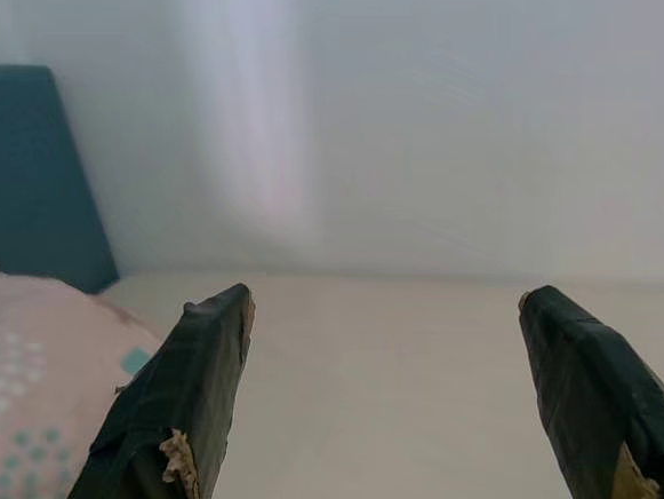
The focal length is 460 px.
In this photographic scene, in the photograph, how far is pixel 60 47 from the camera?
34.18 inches

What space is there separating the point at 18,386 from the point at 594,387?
58.2 centimetres

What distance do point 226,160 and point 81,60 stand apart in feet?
1.067

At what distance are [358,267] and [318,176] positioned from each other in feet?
0.631

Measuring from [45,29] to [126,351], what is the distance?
65.0 centimetres

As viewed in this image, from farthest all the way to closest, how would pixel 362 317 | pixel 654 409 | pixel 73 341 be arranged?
pixel 362 317
pixel 73 341
pixel 654 409

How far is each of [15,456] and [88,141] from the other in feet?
2.135

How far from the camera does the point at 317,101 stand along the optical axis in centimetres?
81.2

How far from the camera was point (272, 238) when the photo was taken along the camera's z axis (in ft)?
3.041

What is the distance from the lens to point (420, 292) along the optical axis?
32.99 inches

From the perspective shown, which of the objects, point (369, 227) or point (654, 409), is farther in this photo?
point (369, 227)

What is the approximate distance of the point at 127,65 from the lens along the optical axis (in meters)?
0.855

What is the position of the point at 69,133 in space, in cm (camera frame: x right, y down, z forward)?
(-50.7, -22.4, 89.9)

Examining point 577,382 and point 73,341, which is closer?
point 577,382

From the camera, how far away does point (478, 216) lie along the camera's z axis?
81.6cm

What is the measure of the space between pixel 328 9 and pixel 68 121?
0.542 m

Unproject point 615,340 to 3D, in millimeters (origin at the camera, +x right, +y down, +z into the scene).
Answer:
(47, 15, 76)

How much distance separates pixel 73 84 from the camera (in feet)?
2.915

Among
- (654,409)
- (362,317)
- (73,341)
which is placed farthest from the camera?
(362,317)

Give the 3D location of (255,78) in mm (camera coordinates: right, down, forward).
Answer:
(-135, -301, 820)

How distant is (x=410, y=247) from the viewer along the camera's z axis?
2.845 feet

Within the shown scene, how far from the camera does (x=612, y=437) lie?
68mm

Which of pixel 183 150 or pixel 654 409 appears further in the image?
pixel 183 150
